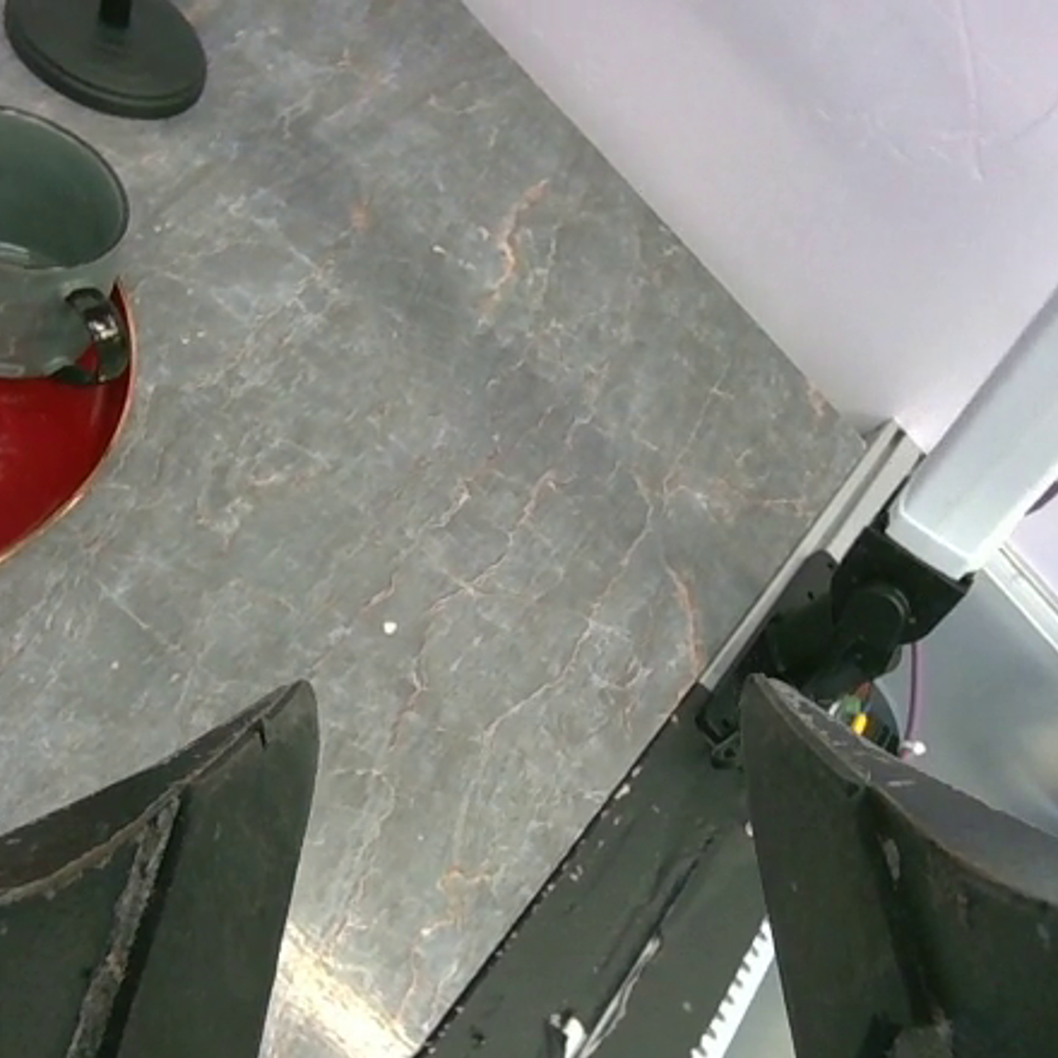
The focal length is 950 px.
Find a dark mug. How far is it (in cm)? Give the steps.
Pixel: (8, 205)
Endpoints: (8, 109), (8, 376)
Size in the image = 376 - 109 = 267 px
Real size ≈ 11.6 cm
Distance from the camera = focal length × real size / size in the image = 950 × 11.6 / 267 = 41.3 cm
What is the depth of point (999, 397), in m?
0.44
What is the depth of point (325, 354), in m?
0.55
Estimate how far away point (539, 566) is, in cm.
56.6
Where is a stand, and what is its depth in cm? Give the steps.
Pixel: (126, 58)
Endpoints: (20, 60), (205, 60)
Size in the image = 205 - 20 = 185 px
Real size ≈ 10.6 cm
Distance from the camera = focal length × real size / size in the image = 950 × 10.6 / 185 = 54.4 cm
